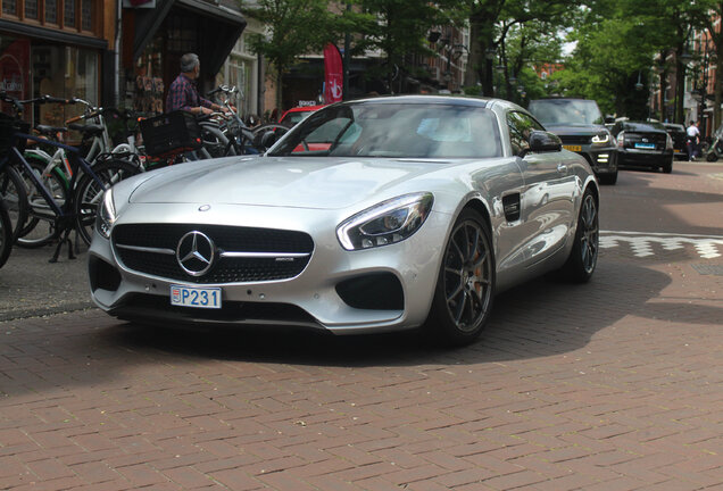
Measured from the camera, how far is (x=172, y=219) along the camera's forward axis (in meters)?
5.30

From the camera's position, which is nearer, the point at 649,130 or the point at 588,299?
the point at 588,299

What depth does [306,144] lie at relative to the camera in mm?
6945

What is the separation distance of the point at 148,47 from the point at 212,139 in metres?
11.7

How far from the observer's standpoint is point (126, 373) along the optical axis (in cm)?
503

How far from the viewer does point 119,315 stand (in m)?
5.61

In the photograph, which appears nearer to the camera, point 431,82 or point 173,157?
point 173,157

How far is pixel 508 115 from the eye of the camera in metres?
7.18

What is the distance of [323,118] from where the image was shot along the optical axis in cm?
709

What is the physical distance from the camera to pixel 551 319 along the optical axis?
6797mm

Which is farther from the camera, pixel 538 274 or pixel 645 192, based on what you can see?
pixel 645 192

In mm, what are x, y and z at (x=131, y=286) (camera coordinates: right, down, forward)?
(-1210, 218, 5461)

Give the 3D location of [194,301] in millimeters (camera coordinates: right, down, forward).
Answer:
(-837, 283, 5219)

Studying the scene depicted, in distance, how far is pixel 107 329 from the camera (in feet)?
20.1

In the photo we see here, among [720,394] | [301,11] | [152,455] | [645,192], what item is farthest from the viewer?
[301,11]

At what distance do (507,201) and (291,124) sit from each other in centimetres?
1043

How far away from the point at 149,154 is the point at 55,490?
601 cm

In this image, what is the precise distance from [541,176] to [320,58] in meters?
42.9

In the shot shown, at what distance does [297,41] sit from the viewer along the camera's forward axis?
2484 centimetres

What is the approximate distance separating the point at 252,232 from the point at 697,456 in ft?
7.65

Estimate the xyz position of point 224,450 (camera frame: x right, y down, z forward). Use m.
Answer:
(-0.51, 0.76, 3.86)

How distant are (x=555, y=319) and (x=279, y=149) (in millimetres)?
2156

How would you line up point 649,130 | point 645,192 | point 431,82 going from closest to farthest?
1. point 645,192
2. point 649,130
3. point 431,82
